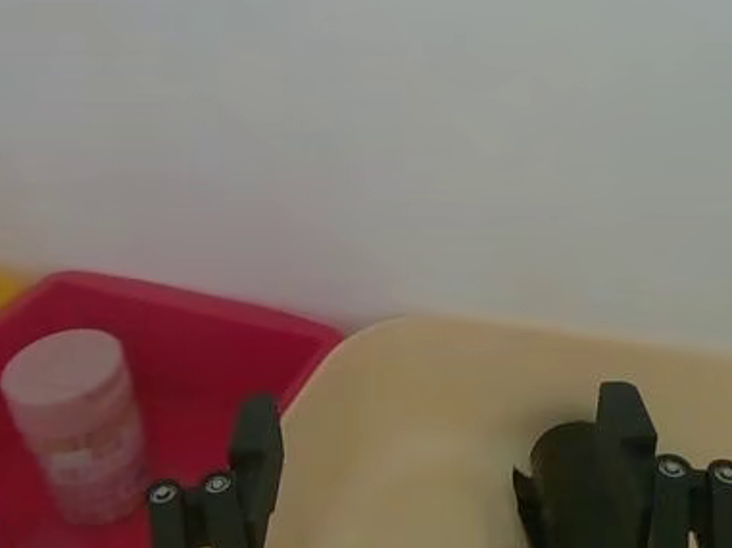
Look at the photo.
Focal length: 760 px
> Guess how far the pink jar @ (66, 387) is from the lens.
31.3 cm
